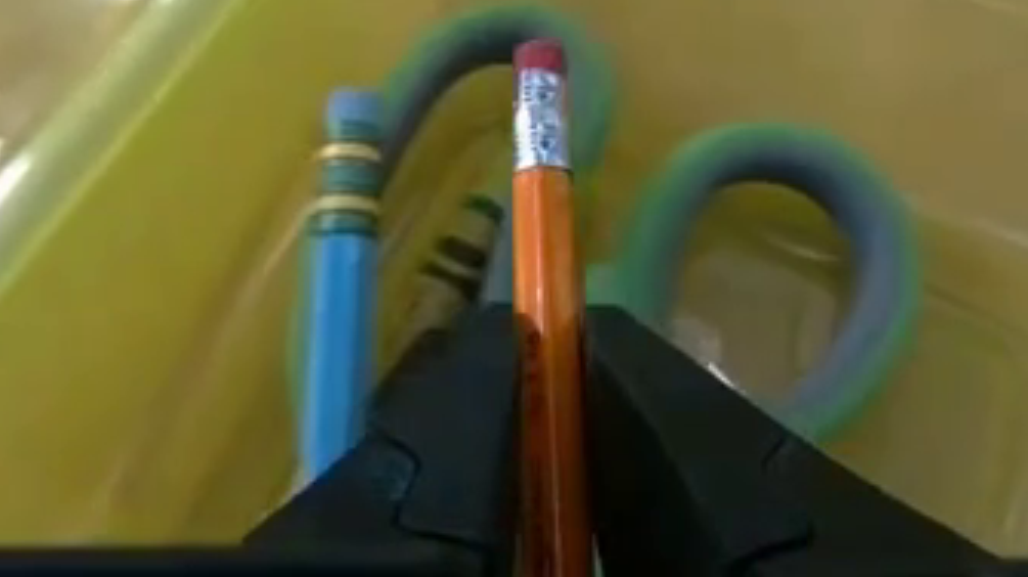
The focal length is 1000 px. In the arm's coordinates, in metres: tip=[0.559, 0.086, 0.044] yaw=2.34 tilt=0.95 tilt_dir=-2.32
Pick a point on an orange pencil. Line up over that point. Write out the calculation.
Orange pencil: pixel (544, 194)
Where the gripper would land: (565, 445)
Error right in the image: about -0.001 m
Error up in the image: about 0.016 m
Image right, in the arm's axes = (cos(yaw), sin(yaw)) = (cos(2.34), sin(2.34)) = (-0.696, 0.718)
Image up, in the arm's axes = (-sin(yaw), cos(yaw)) = (-0.718, -0.696)
Move = error right * image right + error up * image up = -0.001 * (-0.696, 0.718) + 0.016 * (-0.718, -0.696) = (-0.011, -0.012) m
Goal = tip + move = (0.559, 0.086) + (-0.011, -0.012) = (0.548, 0.074) m
Distance to move = sqrt((-0.011)^2 + (-0.012)^2) = 0.016 m
Lined up to begin with (within 0.02 m)? 0.016 < 0.02, so yes
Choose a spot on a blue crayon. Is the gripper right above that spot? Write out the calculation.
Blue crayon: pixel (336, 253)
Where the gripper would land: (565, 445)
Error right in the image: about -0.027 m
Error up in the image: about 0.017 m
Image right, in the arm's axes = (cos(yaw), sin(yaw)) = (cos(2.34), sin(2.34)) = (-0.696, 0.718)
Image up, in the arm's axes = (-sin(yaw), cos(yaw)) = (-0.718, -0.696)
Move = error right * image right + error up * image up = -0.027 * (-0.696, 0.718) + 0.017 * (-0.718, -0.696) = (0.007, -0.031) m
Goal = tip + move = (0.559, 0.086) + (0.007, -0.031) = (0.566, 0.055) m
Distance to move = sqrt(0.007^2 + (-0.031)^2) = 0.032 m
Lined up (within 0.02 m)? 0.032 >= 0.02, so no
